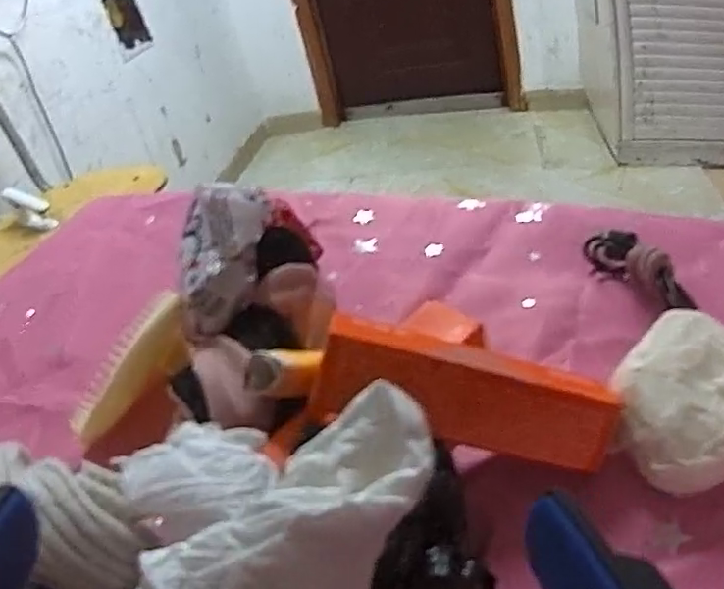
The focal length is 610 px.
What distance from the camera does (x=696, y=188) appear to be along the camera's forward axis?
1730 millimetres

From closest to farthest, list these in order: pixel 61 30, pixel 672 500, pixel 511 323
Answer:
pixel 672 500
pixel 511 323
pixel 61 30

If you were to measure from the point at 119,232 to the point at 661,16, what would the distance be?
1.855 m

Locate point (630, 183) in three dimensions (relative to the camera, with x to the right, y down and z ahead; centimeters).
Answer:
(88.6, -37.0, 182.7)

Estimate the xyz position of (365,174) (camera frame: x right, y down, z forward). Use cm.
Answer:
(1.8, -43.8, 218.0)

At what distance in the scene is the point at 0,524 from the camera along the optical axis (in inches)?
3.31

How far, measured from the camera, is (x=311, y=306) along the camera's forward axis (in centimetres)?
22.1

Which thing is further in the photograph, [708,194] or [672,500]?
[708,194]

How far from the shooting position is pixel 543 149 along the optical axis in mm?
2116

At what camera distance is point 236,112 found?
244.3cm

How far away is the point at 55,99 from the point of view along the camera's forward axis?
134.9 cm

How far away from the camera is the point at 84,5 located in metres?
1.450

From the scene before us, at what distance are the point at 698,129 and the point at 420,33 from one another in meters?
1.212

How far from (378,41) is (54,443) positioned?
2520 millimetres

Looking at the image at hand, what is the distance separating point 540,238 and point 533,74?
2.390 metres

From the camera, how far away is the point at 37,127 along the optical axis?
128.7 centimetres

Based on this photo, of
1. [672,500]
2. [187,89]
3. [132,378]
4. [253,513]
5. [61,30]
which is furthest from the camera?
[187,89]

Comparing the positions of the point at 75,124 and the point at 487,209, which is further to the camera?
the point at 75,124

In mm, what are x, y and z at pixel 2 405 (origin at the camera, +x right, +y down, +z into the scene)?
(-174, 53, 254)

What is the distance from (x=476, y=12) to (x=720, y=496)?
2.518m

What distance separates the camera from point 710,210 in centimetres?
162.4

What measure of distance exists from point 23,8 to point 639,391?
61.58 inches

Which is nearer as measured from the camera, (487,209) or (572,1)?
(487,209)
